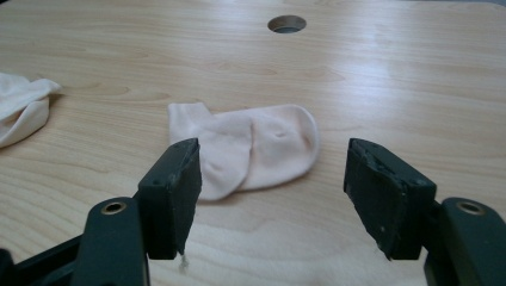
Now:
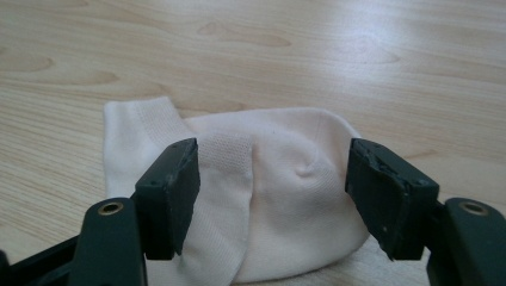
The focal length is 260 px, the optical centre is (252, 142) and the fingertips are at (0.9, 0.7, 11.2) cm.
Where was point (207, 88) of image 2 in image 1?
[225, 99]
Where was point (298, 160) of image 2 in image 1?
[277, 129]
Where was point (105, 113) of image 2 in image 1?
[169, 109]
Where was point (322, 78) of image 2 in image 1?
[296, 90]
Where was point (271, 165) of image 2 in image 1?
[261, 131]
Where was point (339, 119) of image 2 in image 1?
[303, 110]
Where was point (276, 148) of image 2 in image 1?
[265, 125]
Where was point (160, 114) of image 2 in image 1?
[198, 111]
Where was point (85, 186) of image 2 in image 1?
[154, 151]
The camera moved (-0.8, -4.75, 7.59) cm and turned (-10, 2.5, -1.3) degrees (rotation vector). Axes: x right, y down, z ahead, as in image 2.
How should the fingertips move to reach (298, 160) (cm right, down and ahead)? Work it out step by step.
Match in image 1: (277, 129)
Lens distortion: small
Corrected for the turn = (277, 129) rotated by (10, -2.5, 1.3) degrees = (267, 83)
Parallax in y = 83 - 160 = -77 px
Pixels from centre = 83 - 142 = -59 px
Depth = (focal length * move down - pixels from centre * move ahead) / parallax = (260 * (-4.75) - (-59) * 7.59) / (-77) = (-1235 - (-447.81)) / (-77) = -787.19 / (-77) = 10.2 cm
Right of the camera = (x - centre x) * depth / focal length = (298 - 252) * 10.2 / 260 = 1.8 cm
Down from the camera = (y - centre y) * depth / focal length = (160 - 142) * 10.2 / 260 = 0.7 cm
Offset = (right, down, depth) - fingertips = (1.8, 0.7, 10.2) - (0.9, 0.7, 11.2) = (0.9, 0.0, -1.0) cm
Between the fingers? yes
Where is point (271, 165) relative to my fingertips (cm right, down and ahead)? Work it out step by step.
Match in image 1: (261, 131)
Lens distortion: small
Corrected for the turn = (261, 131) rotated by (10, -2.5, 1.3) degrees = (250, 85)
Parallax in y = 85 - 165 = -80 px
Pixels from centre = 85 - 142 = -57 px
Depth = (focal length * move down - pixels from centre * move ahead) / parallax = (260 * (-4.75) - (-57) * 7.59) / (-80) = (-1235 - (-432.63)) / (-80) = -802.37 / (-80) = 10.0 cm
Right of the camera = (x - centre x) * depth / focal length = (271 - 252) * 10.0 / 260 = 0.7 cm
Down from the camera = (y - centre y) * depth / focal length = (165 - 142) * 10.0 / 260 = 0.9 cm
Offset = (right, down, depth) - fingertips = (0.7, 0.9, 10.0) - (0.9, 0.7, 11.2) = (-0.2, 0.2, -1.2) cm
Between the fingers? yes
